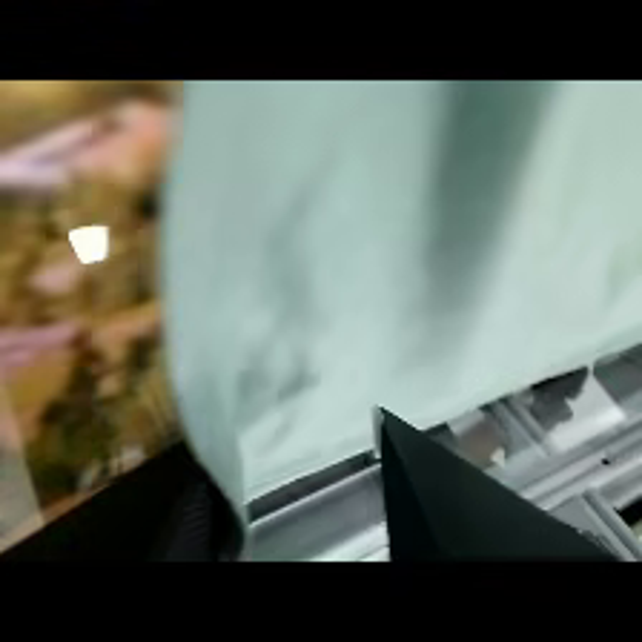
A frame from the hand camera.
(1) From the camera, how far is pixel (563, 425)? Round it.
Solution: ~45 centimetres
(2) What depth does the camera see pixel (571, 422) at? Round it.
Solution: ~45 centimetres
(3) the camera and pixel (606, 422) more than 88 centimetres apart?
Solution: no
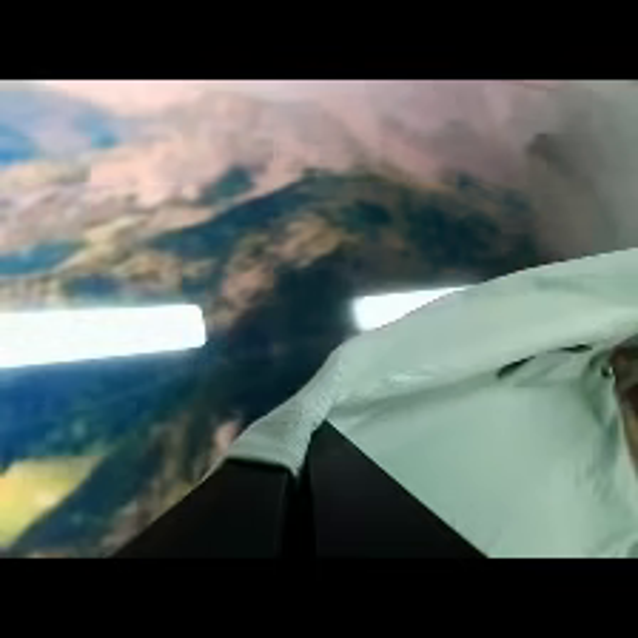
(4) From the camera, how far is pixel (297, 314)? Round it.
Solution: ~54 centimetres
(5) What depth does the camera see pixel (129, 417) at? Round it.
Solution: ~43 centimetres
(6) the camera and pixel (209, 280) more than 90 centimetres apart?
Solution: no
